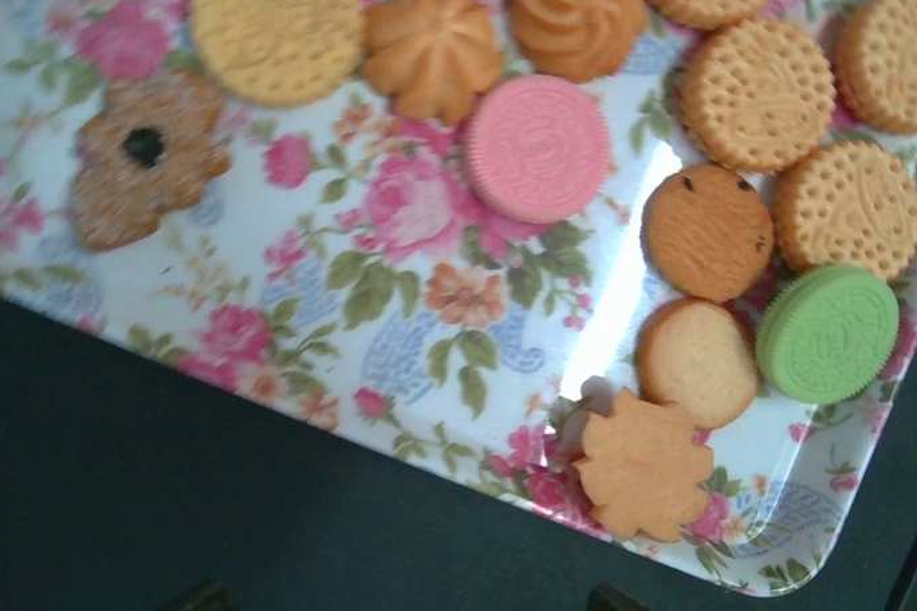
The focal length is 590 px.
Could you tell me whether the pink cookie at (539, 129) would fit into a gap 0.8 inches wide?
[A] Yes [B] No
[B] No
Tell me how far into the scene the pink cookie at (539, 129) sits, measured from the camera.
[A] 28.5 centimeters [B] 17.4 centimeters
[B] 17.4 centimeters
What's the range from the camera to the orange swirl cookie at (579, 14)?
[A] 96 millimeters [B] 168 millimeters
[B] 168 millimeters
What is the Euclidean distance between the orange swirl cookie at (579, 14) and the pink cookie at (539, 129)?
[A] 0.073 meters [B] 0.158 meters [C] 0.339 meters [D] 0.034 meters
[D] 0.034 meters
